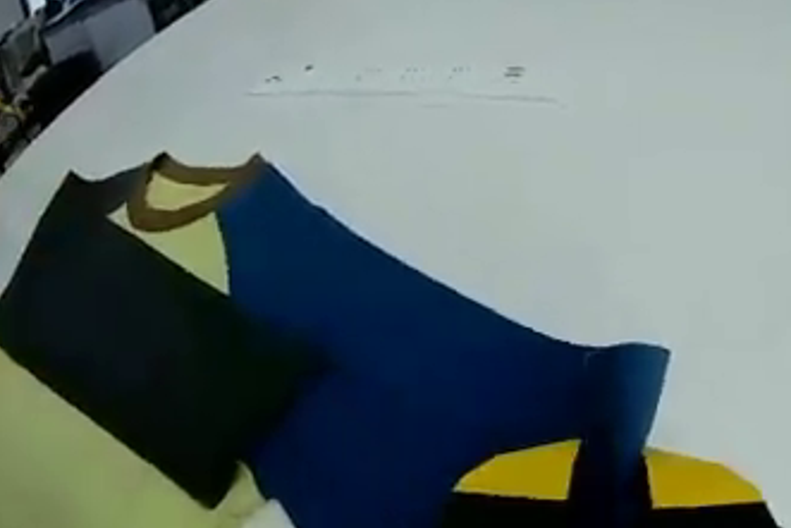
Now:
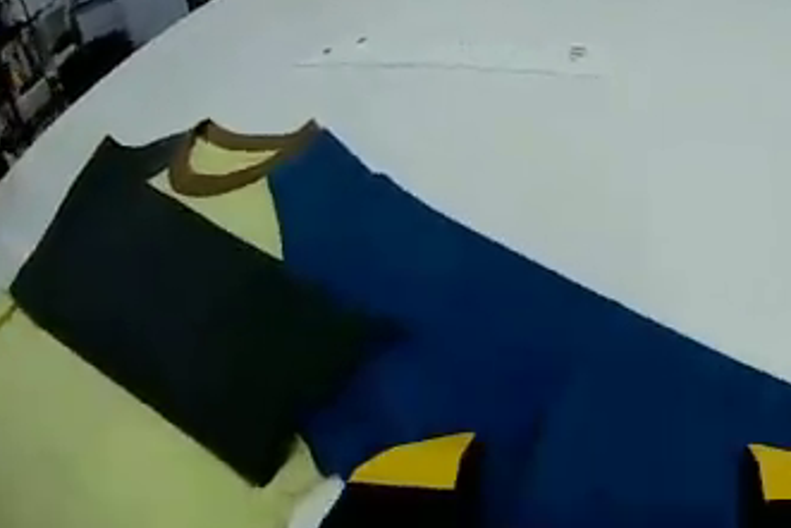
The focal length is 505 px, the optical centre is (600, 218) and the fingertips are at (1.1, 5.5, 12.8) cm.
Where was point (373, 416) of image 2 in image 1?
[310, 444]
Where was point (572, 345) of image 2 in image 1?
[491, 372]
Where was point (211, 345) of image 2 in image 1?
[167, 377]
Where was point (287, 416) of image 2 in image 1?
[231, 444]
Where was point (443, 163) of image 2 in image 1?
[382, 192]
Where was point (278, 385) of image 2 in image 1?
[226, 415]
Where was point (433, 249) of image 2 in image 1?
[367, 281]
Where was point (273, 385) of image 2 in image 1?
[221, 416]
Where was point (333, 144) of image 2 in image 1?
[276, 177]
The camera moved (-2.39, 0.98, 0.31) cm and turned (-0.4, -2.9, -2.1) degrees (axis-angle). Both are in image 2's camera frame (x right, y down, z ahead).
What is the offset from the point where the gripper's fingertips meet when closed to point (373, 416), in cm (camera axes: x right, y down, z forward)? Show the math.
Match in image 1: (310, 444)
Lens distortion: too large to triangulate
Estimated depth ≈ 15.7 cm
Right of the camera ≈ -8.1 cm
Down from the camera ≈ 7.1 cm
From the fingertips = (right, down, depth) - fingertips = (-8.1, 7.1, 15.7) - (1.1, 5.5, 12.8) = (-9.2, 1.6, 2.9) cm
Between the fingers? no
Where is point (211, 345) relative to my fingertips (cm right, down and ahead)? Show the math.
Match in image 1: (167, 377)
Lens distortion: too large to triangulate
Estimated depth ≈ 16.9 cm
Right of the camera ≈ -17.2 cm
Down from the camera ≈ 5.6 cm
From the fingertips = (right, down, depth) - fingertips = (-17.2, 5.6, 16.9) - (1.1, 5.5, 12.8) = (-18.3, 0.1, 4.1) cm
Between the fingers? no
